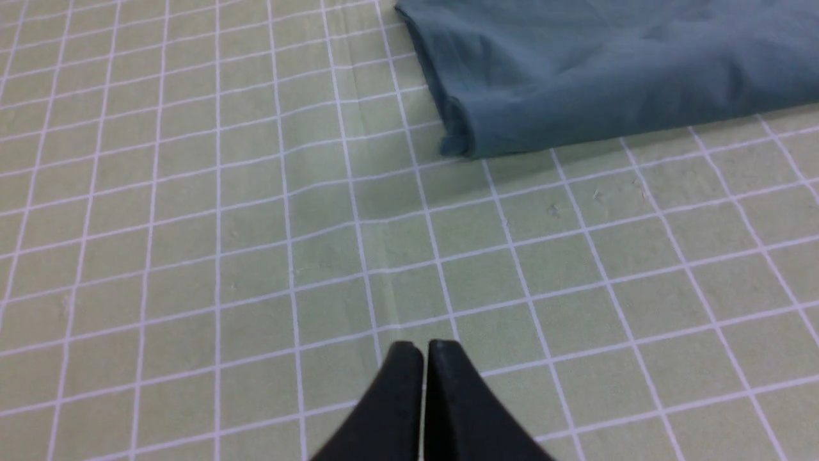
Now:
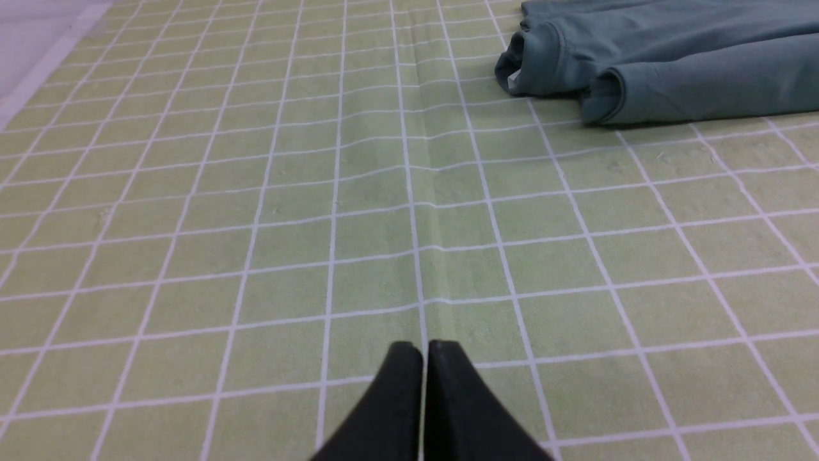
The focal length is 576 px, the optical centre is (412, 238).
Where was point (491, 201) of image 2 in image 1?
[440, 261]
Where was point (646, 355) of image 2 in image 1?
[578, 435]
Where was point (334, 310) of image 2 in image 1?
[306, 406]
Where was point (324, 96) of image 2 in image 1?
[260, 120]
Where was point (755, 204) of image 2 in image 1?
[679, 252]
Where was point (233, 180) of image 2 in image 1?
[186, 248]
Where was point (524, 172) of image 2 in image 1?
[469, 221]
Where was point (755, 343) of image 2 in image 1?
[668, 416]
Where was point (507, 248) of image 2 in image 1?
[457, 320]
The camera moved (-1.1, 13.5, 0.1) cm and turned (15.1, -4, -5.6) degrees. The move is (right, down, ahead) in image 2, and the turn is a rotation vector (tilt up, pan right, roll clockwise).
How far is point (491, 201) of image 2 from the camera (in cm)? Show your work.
Same point in image 1: (440, 261)
Lens distortion: small
With the camera's turn undone = (440, 261) rotated by (-15.1, 4, 5.6) degrees = (473, 424)
Disparity in y = 424 - 201 = 223 px
Pixels from centre = 424 - 238 = 186 px
Depth = (focal length × move down - pixels from centre × move ahead) / disparity = (576 × 13.5 - 186 × 0.1) / 223 = (7776 - 18.6) / 223 = 7757.4 / 223 = 34.8 cm
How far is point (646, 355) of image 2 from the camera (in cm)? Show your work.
Same point in image 1: (578, 435)
Lens distortion: small
With the camera's turn undone = (578, 435) rotated by (-15.1, 4, 5.6) degrees = (619, 655)
Disparity in y = 655 - 355 = 300 px
Pixels from centre = 655 - 238 = 417 px
Depth = (focal length × move down - pixels from centre × move ahead) / disparity = (576 × 13.5 - 417 × 0.1) / 300 = (7776 - 41.7) / 300 = 7734.3 / 300 = 25.8 cm
